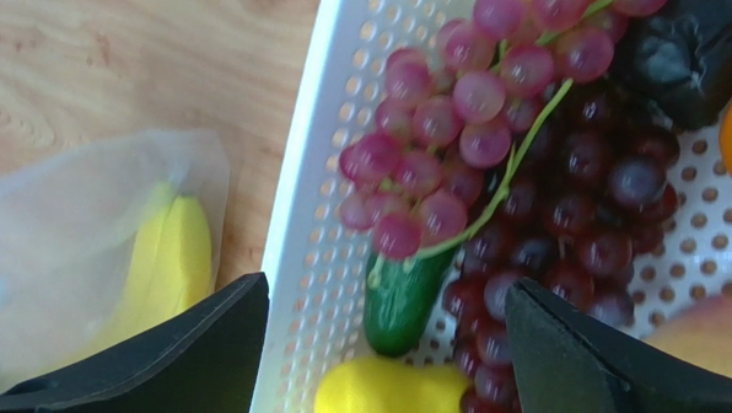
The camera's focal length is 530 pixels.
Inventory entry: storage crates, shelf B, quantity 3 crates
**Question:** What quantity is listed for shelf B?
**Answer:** 3 crates

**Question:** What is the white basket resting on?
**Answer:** It is resting on a light wooden surface.

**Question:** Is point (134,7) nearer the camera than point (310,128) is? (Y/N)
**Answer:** N.

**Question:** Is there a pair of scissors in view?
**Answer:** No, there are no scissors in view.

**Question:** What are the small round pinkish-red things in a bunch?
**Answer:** Grapes

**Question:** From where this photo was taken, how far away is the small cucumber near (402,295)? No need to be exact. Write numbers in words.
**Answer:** Twenty-six centimetres.

